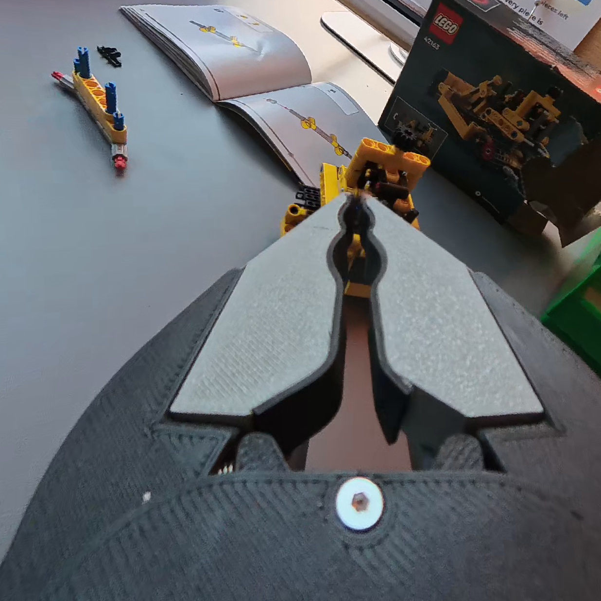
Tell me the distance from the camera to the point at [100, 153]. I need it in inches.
About 8.7 inches
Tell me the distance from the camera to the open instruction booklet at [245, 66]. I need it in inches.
About 11.1 inches
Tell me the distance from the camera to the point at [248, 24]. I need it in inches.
About 12.4 inches
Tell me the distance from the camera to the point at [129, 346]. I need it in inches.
About 7.0 inches
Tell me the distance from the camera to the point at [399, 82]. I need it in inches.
About 11.0 inches
